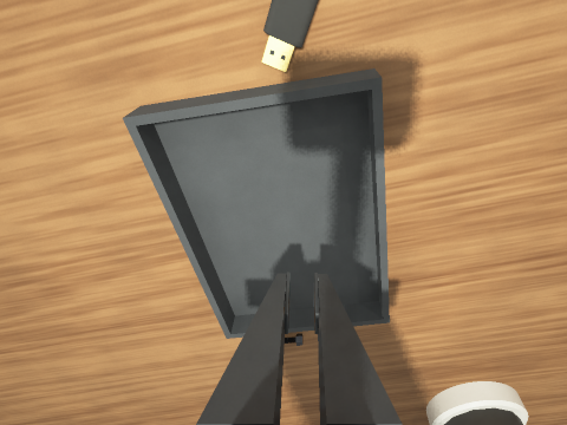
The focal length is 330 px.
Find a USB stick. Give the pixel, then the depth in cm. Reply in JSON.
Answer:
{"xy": [286, 30], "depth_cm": 14.2}

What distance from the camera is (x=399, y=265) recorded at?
0.22m

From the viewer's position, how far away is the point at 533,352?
266mm

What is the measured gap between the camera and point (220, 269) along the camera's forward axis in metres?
0.23

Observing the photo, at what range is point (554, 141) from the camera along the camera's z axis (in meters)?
0.17

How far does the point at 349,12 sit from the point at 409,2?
0.03 meters

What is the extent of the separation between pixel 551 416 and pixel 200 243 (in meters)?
0.40

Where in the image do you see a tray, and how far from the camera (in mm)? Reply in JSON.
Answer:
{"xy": [277, 193], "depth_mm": 193}

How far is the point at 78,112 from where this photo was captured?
0.588 feet

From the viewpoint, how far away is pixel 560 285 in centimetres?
22.2

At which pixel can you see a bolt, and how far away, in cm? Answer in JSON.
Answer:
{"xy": [297, 339], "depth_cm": 26.3}

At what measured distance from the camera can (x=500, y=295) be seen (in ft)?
0.76

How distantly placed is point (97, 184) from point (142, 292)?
0.09 m

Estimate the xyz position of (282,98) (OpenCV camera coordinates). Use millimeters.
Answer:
(0, -50, 147)

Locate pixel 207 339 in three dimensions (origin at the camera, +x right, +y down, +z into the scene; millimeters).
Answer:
(-62, 105, 279)

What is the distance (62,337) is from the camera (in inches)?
11.31

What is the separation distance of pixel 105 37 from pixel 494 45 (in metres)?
0.18

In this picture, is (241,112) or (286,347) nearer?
(241,112)
